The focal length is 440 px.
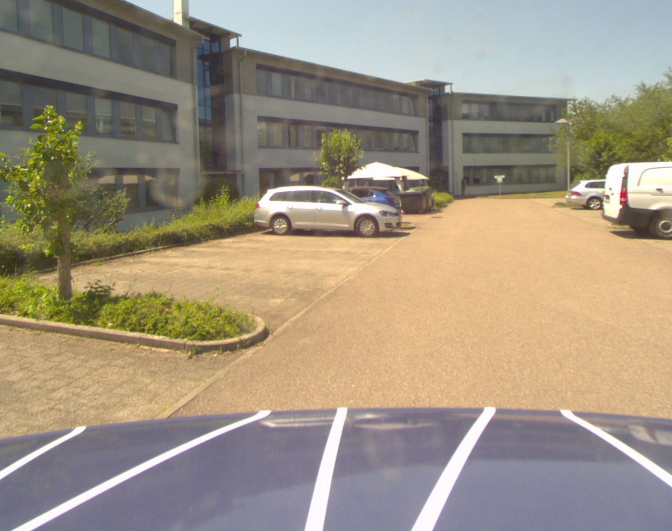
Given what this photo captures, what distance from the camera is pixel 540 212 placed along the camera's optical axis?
67.9 feet

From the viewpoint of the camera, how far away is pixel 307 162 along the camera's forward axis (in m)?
28.9

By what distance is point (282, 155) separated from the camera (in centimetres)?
2735

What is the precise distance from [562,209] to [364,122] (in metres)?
16.1

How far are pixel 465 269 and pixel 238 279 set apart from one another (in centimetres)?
419

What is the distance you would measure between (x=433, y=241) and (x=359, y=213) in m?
2.22

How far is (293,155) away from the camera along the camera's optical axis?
28021 mm

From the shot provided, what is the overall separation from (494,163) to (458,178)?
15.1ft

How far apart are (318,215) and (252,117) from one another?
15.4 meters

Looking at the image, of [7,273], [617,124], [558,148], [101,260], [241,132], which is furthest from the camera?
[558,148]

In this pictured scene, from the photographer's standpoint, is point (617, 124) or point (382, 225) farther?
point (617, 124)

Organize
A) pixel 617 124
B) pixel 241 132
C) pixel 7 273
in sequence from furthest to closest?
1. pixel 617 124
2. pixel 241 132
3. pixel 7 273

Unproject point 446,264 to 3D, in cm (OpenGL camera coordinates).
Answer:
(221, 5, -875)

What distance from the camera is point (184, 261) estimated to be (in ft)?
31.3

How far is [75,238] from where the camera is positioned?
10199 millimetres

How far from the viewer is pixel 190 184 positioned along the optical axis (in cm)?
2239

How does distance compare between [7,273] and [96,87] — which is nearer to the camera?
[7,273]

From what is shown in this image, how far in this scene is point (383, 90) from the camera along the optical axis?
3342cm

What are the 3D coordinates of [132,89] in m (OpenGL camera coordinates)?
(-8.91, 7.68, -18.24)

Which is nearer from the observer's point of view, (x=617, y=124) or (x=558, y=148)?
(x=617, y=124)

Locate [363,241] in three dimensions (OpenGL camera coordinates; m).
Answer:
(0.78, 0.73, -12.56)

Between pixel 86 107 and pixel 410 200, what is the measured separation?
14553mm

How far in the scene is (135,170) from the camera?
19.0 metres
